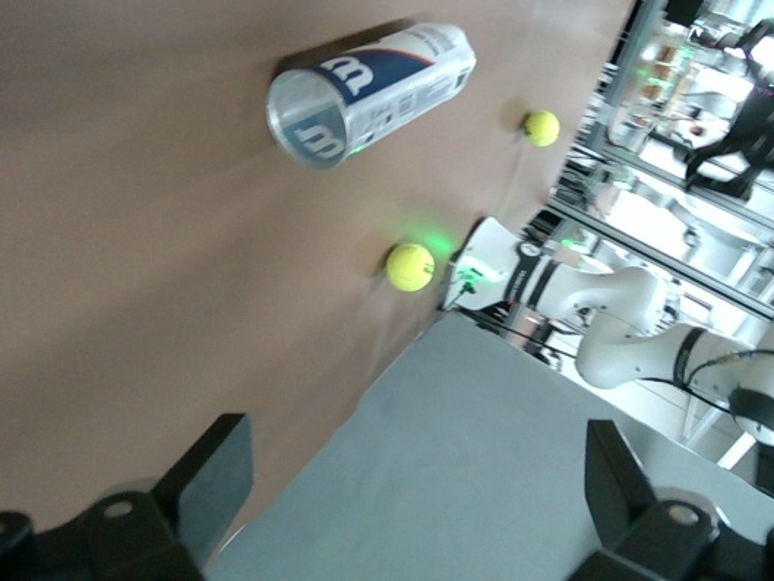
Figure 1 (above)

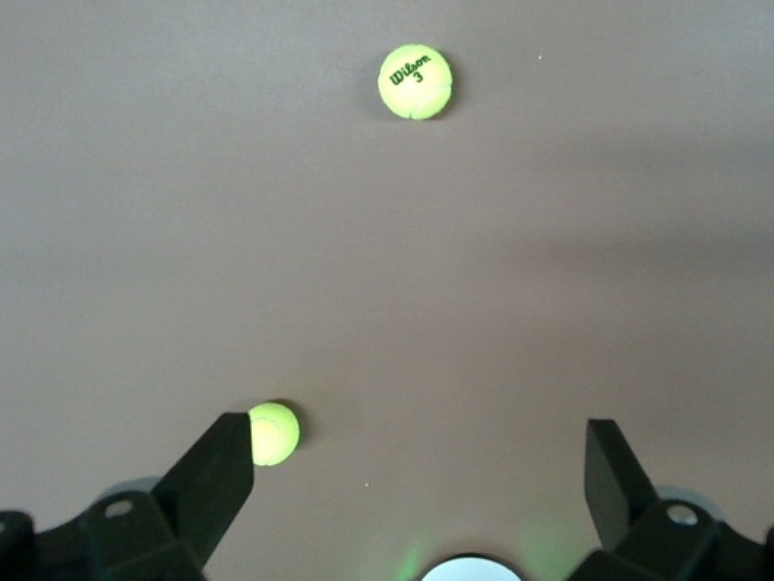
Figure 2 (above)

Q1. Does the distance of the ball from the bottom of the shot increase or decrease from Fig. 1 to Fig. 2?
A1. increase

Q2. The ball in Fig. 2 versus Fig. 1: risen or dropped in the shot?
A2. risen

